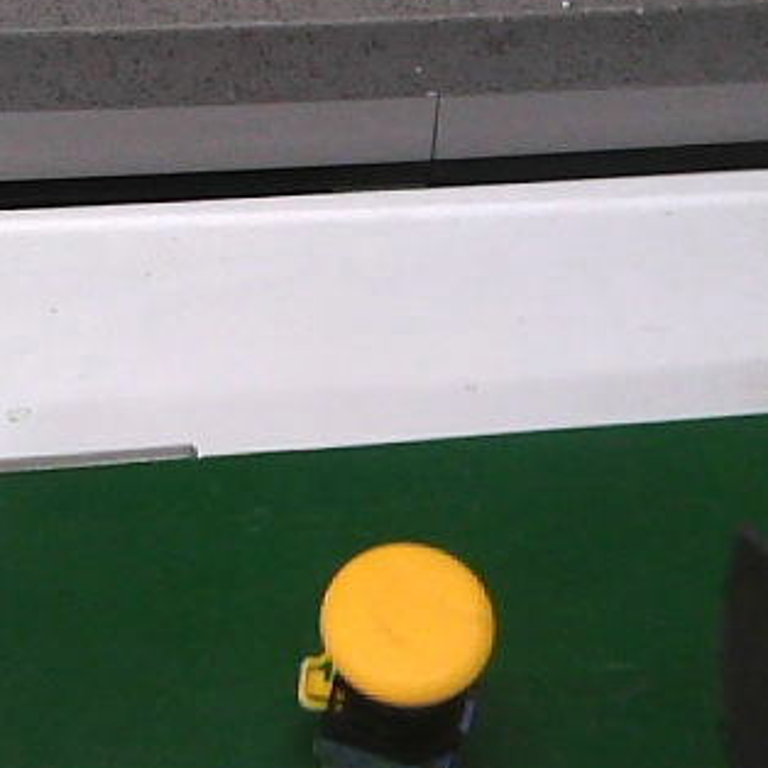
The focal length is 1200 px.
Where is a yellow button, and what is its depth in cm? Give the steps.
Location: (407, 615)
Edges: (321, 624), (492, 624)
Size in pixels = 492 - 321 = 171 px
Real size: about 3.8 cm
Distance from the camera = focal length * real size / size in pixels = 1200 * 3.8 / 171 = 26.7 cm
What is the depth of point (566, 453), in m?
0.376
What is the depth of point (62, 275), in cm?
52.1
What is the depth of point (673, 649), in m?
0.335
